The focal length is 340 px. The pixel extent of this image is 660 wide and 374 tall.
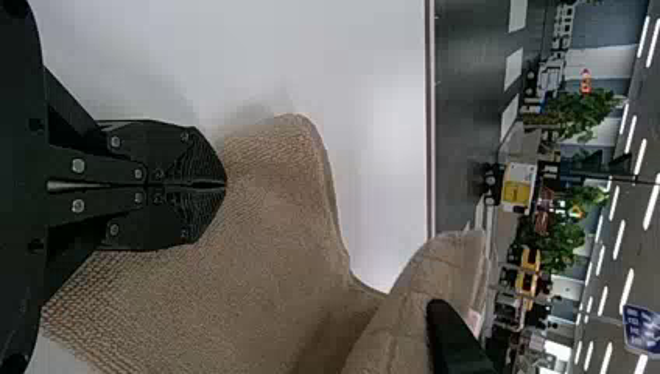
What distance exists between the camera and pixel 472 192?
406.9 cm

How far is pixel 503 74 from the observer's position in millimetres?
4330

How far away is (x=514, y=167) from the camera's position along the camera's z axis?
16.883ft

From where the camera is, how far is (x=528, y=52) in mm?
5479

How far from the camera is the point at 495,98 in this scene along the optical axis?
165.02 inches

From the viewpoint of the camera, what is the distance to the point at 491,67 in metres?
3.813

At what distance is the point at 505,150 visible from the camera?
5.300 meters

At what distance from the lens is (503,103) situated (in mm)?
4512

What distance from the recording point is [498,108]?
4.357m
